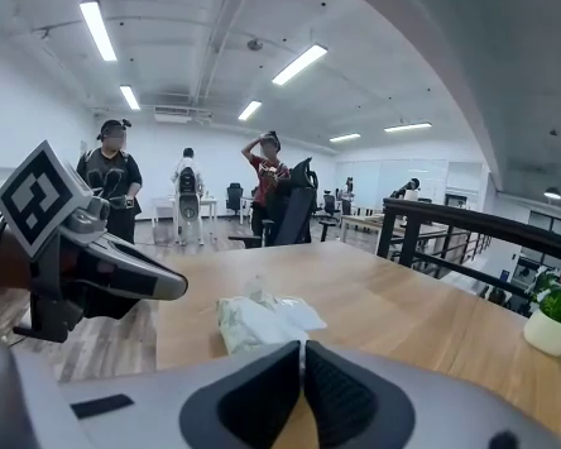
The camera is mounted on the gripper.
the point at (220,311) depth: 11 inches
sensor-to-point at (465,143) distance: 130 inches
closer to viewer the point at (168,349) vs the point at (426,152): the point at (168,349)
the point at (295,228) depth estimate: 43 inches
the point at (426,152) / the point at (326,332) distance: 235 inches
the point at (465,143) distance from the point at (220,311): 231 inches
camera range to the point at (326,332): 12 inches
the point at (150,113) depth value: 181 inches
